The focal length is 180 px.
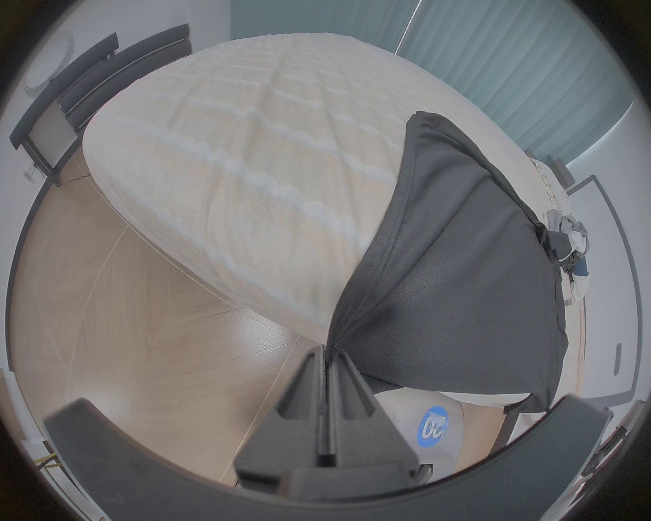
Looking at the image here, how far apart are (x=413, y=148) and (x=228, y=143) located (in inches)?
8.36

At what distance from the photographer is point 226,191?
13.1 cm

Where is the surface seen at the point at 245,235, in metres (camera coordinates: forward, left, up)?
(0.128, 0.060, 0.020)

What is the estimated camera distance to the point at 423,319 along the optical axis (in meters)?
0.143

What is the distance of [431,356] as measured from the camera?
5.41 inches

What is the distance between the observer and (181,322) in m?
0.445

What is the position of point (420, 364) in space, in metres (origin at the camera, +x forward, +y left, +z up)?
(0.135, -0.088, -0.095)

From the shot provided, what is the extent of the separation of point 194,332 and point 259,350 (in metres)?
0.214

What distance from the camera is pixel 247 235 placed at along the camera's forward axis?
128 mm

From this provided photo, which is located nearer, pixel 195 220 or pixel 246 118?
pixel 195 220

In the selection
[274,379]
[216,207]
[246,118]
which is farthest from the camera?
[274,379]

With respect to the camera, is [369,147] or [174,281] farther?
[174,281]

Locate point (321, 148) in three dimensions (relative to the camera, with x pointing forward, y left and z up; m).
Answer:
(0.165, 0.003, 0.117)

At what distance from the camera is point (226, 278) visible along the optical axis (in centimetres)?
15.4

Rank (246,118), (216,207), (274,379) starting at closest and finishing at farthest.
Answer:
1. (216,207)
2. (246,118)
3. (274,379)

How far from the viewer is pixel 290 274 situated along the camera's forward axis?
0.131 m

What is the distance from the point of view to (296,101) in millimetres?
188

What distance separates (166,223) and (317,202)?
14.8 cm

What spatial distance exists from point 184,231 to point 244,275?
73mm

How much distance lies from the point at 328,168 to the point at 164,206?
0.527 ft

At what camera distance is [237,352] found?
0.467 metres

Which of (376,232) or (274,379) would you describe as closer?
(376,232)

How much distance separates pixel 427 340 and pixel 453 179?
0.187 meters
